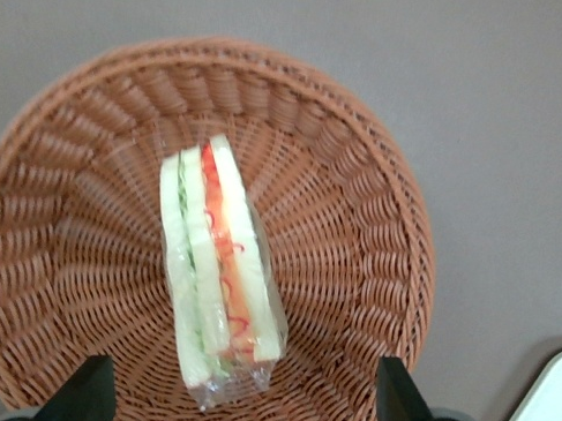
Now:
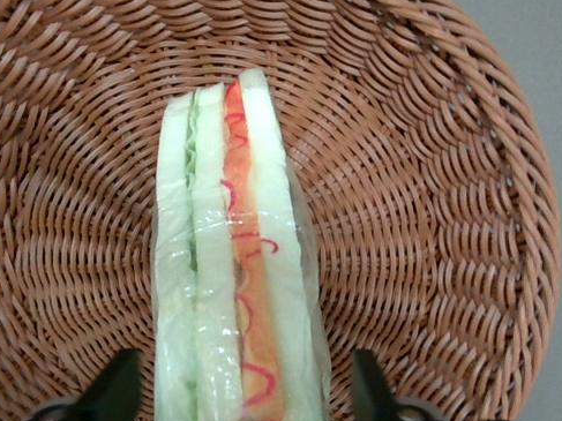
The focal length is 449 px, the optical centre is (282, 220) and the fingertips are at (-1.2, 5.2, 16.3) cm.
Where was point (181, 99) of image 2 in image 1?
[171, 159]
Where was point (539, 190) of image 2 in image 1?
[413, 200]
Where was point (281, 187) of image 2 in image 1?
[243, 212]
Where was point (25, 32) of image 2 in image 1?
[63, 123]
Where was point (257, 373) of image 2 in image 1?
[237, 321]
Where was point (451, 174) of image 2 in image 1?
[361, 194]
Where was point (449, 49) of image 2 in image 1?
[343, 115]
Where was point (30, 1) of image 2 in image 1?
[68, 104]
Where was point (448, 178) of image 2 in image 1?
[359, 196]
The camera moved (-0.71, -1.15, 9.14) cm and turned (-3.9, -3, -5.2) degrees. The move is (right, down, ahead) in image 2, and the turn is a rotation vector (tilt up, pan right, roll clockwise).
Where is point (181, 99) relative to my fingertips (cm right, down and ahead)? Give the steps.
Same point in image 1: (171, 159)
Lens distortion: small
With the camera's turn undone = (171, 159) rotated by (3.9, 3, 5.2) degrees = (202, 120)
Shift in x = 202 - 181 = 21 px
Pixels from centre = 202 - 282 = -80 px
Depth = (focal length · move right - pixels from centre · move ahead) / shift = (449 · (-0.71) - (-80) · 9.14) / 21 = (-318.79 - (-731.2)) / 21 = 412.41 / 21 = 19.6 cm
Right of the camera = (x - centre x) · depth / focal length = (181 - 282) · 19.6 / 449 = -4.4 cm
Down from the camera = (y - centre y) · depth / focal length = (99 - 220) · 19.6 / 449 = -5.3 cm
From the fingertips = (right, down, depth) - fingertips = (-4.4, -5.3, 19.6) - (-1.2, 5.2, 16.3) = (-3.2, -10.5, 3.3) cm
Between the fingers? no
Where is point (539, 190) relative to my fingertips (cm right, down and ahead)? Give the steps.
Same point in image 1: (413, 200)
Lens distortion: small
With the camera's turn undone = (413, 200) rotated by (3.9, 3, 5.2) degrees = (442, 182)
Shift in x = 442 - 539 = -97 px
Pixels from centre = 442 - 282 = 160 px
Depth = (focal length · move right - pixels from centre · move ahead) / shift = (449 · (-0.71) - 160 · 9.14) / (-97) = (-318.79 - 1462.4) / (-97) = -1781.19 / (-97) = 18.4 cm
Right of the camera = (x - centre x) · depth / focal length = (539 - 282) · 18.4 / 449 = 10.5 cm
Down from the camera = (y - centre y) · depth / focal length = (190 - 220) · 18.4 / 449 = -1.2 cm
From the fingertips = (right, down, depth) - fingertips = (10.5, -1.2, 18.4) - (-1.2, 5.2, 16.3) = (11.7, -6.4, 2.1) cm
Between the fingers? no
